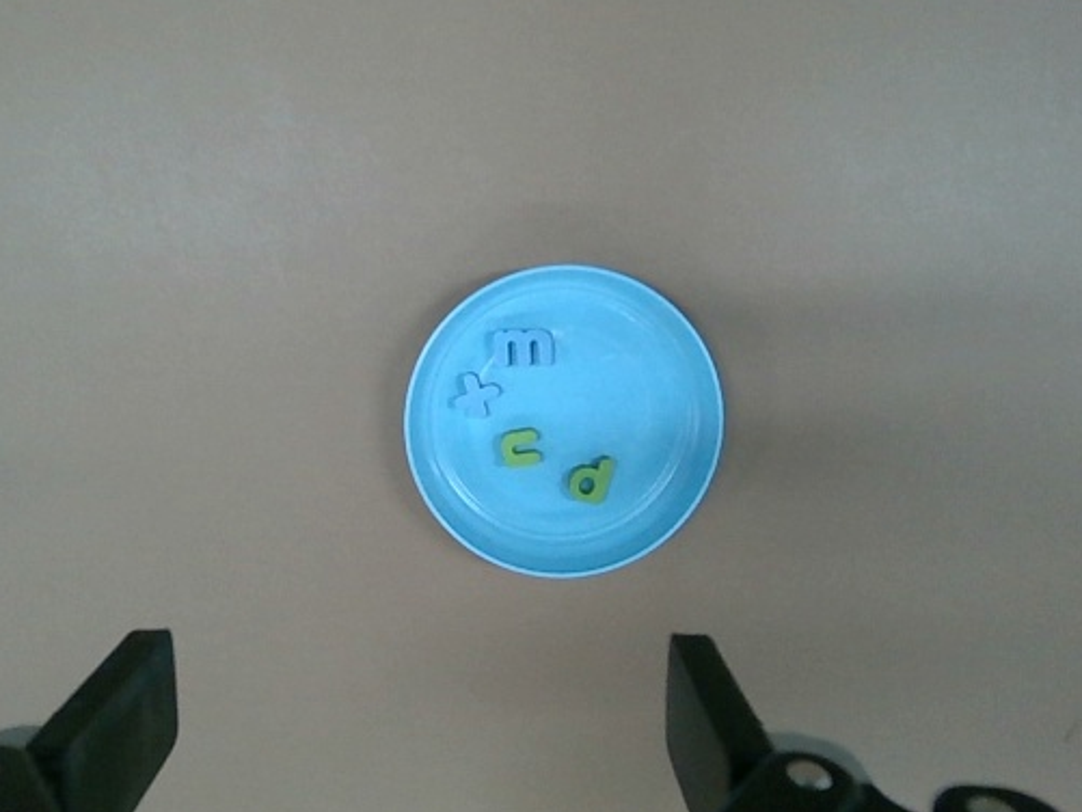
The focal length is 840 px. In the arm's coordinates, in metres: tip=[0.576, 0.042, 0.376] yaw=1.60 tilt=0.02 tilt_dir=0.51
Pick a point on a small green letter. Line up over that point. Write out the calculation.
Small green letter: at (512, 443)
Where the gripper would land: (452, 400)
Offset right in the image ≈ 0.038 m
Offset up in the image ≈ -0.028 m
Image right, in the arm's axes = (cos(yaw), sin(yaw)) = (cos(1.60), sin(1.60)) = (-0.029, 1.000)
Image up, in the arm's axes = (-sin(yaw), cos(yaw)) = (-1.000, -0.029)
Move = offset right × image right + offset up × image up = 0.038 × (-0.029, 1.000) + (-0.028) × (-1.000, -0.029) = (0.027, 0.039) m
Target = tip + move = (0.576, 0.042) + (0.027, 0.039) = (0.603, 0.081) m
Length of the move = √(0.027² + 0.039²) = 0.047 m
Lined up to begin with (within 0.02 m)? 0.047 ≥ 0.02, so no
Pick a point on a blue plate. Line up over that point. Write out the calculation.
Blue plate: at (564, 420)
Where the gripper would land: (452, 400)
Offset right in the image ≈ 0.073 m
Offset up in the image ≈ -0.015 m
Image right, in the arm's axes = (cos(yaw), sin(yaw)) = (cos(1.60), sin(1.60)) = (-0.029, 1.000)
Image up, in the arm's axes = (-sin(yaw), cos(yaw)) = (-1.000, -0.029)
Move = offset right × image right + offset up × image up = 0.073 × (-0.029, 1.000) + (-0.015) × (-1.000, -0.029) = (0.013, 0.073) m
Target = tip + move = (0.576, 0.042) + (0.013, 0.073) = (0.589, 0.115) m
Length of the move = √(0.013² + 0.073²) = 0.074 m
Lined up to begin with (within 0.02 m)? 0.074 ≥ 0.02, so no
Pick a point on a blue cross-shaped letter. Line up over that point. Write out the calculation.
Blue cross-shaped letter: at (478, 394)
Where the gripper would land: (452, 400)
Offset right in the image ≈ 0.017 m
Offset up in the image ≈ 0.004 m
Image right, in the arm's axes = (cos(yaw), sin(yaw)) = (cos(1.60), sin(1.60)) = (-0.029, 1.000)
Image up, in the arm's axes = (-sin(yaw), cos(yaw)) = (-1.000, -0.029)
Move = offset right × image right + offset up × image up = 0.017 × (-0.029, 1.000) + 0.004 × (-1.000, -0.029) = (-0.004, 0.017) m
Target = tip + move = (0.576, 0.042) + (-0.004, 0.017) = (0.572, 0.059) m
Length of the move = √((-0.004)² + 0.017²) = 0.017 m
Lined up to begin with (within 0.02 m)? 0.017 < 0.02, so yes
